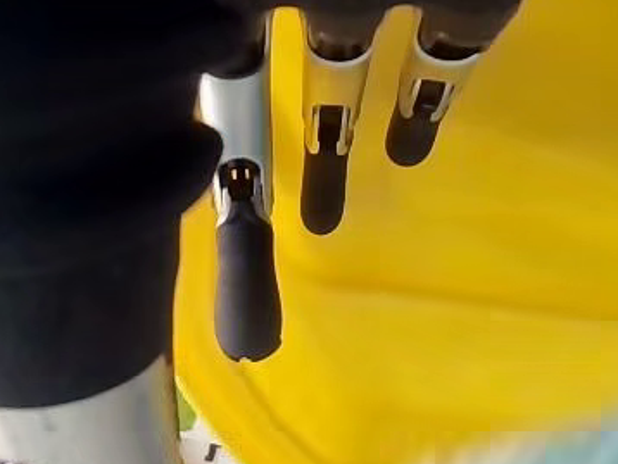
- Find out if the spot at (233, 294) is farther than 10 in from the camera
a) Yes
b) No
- b
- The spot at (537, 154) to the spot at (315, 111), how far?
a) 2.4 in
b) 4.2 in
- b
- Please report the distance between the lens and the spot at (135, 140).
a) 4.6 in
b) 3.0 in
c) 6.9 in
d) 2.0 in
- d
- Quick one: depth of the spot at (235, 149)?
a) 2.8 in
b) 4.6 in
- b
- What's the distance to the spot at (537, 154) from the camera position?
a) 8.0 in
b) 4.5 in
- a
